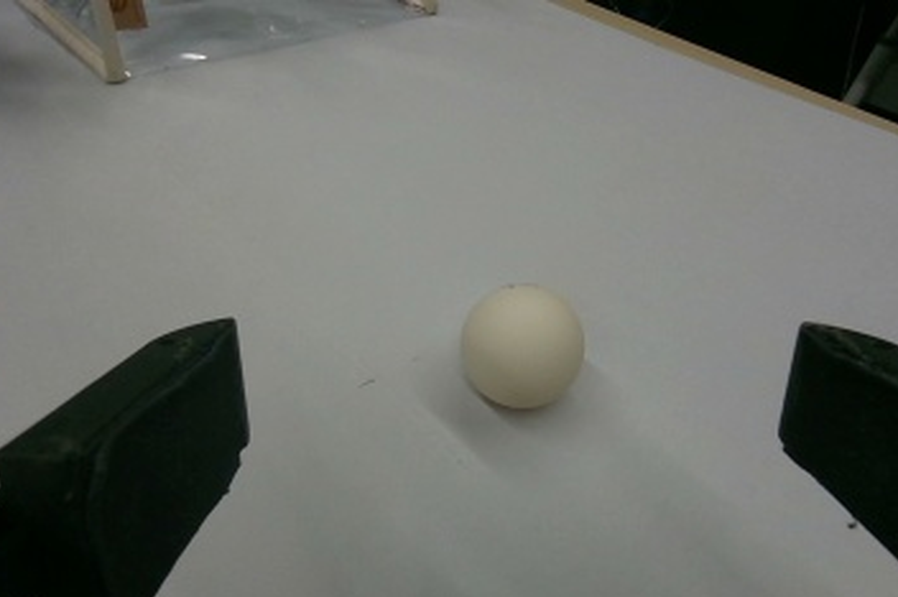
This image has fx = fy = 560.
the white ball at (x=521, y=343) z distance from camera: 16.2 cm
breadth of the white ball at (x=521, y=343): 3.7 cm
